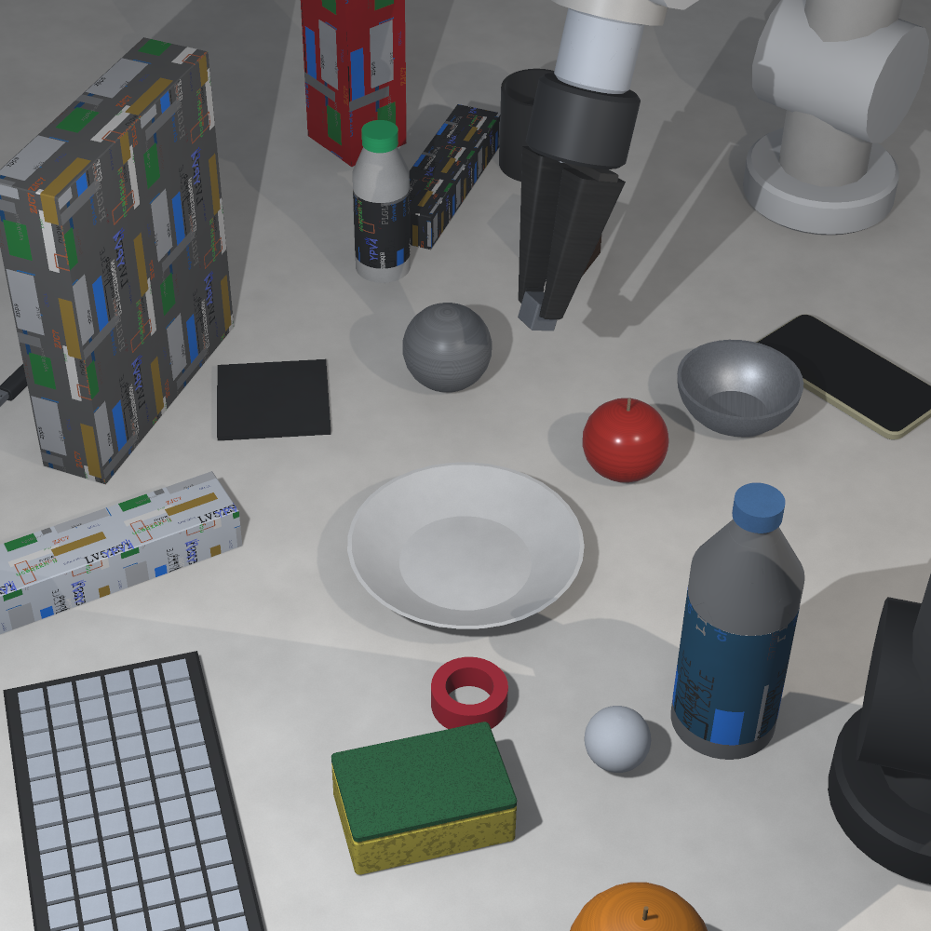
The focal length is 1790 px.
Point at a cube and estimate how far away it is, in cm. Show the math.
Pixel: (533, 312)
Edge pixels: (536, 330), (538, 293)
Span in pixels = √((538 - 536)² + (330 - 293)²) = 37 px
Real span ≈ 2.7 cm
Distance = focal length × real span / span in pixels = 1790 × 2.7 / 37 = 130.6 cm
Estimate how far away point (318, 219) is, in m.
1.618
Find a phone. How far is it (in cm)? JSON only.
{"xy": [853, 377], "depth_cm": 144.7}
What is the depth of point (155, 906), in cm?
106.1
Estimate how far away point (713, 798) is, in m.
1.144
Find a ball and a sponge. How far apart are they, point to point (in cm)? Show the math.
Ball: pixel (617, 738), depth ≈ 113.0 cm
Sponge: pixel (423, 797), depth ≈ 109.2 cm
Difference across the image ≈ 12.6 cm
Depth difference = 113.0 - 109.2 = 3.8 cm
Straight-line distance = √(difference across the image² + depth difference²) = √(12.6² + 3.8²) = 13.2 cm
